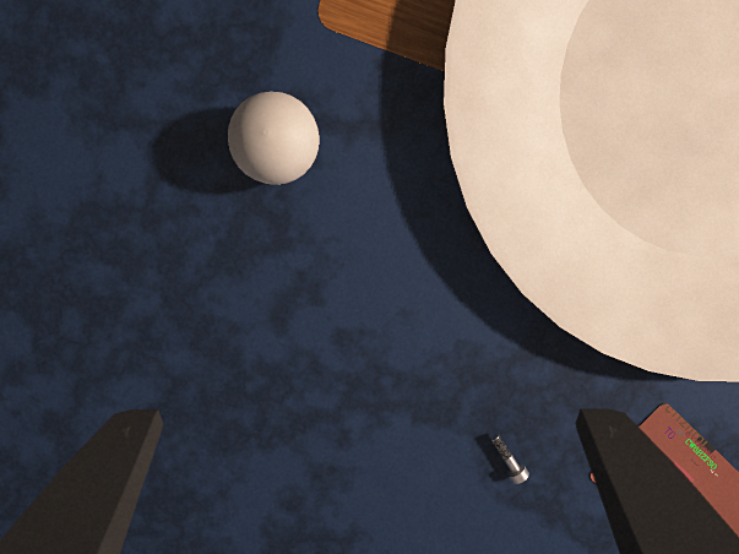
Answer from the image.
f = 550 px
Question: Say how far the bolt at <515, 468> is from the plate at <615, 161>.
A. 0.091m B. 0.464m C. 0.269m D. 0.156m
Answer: D. 0.156m

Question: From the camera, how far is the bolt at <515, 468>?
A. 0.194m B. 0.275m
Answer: B. 0.275m

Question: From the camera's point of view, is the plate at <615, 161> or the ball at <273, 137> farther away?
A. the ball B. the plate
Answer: B. the plate

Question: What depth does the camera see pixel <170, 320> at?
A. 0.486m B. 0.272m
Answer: B. 0.272m

